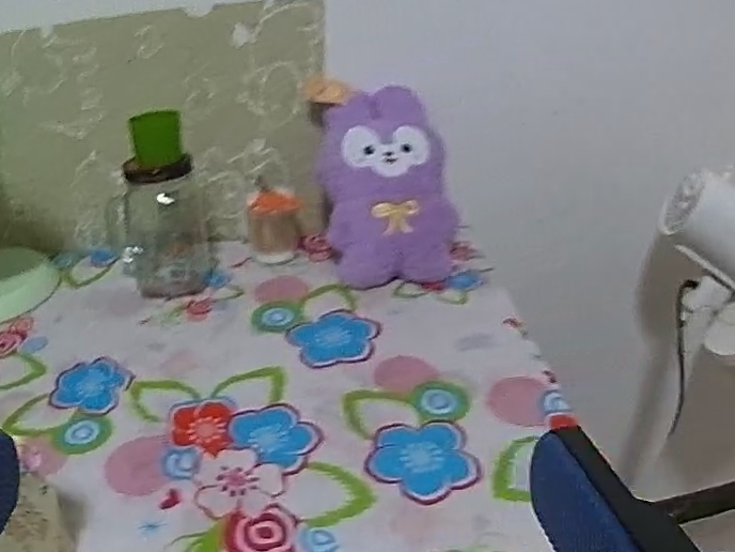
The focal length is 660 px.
Operator: Sharing only one half of the picture, left or right, which half would mostly leave out the green lid?
Robot: right
Operator: Looking from the camera, where would a wedge on the purple plush rabbit stop it from drifting sideways into the green lid, left or right?
Robot: left
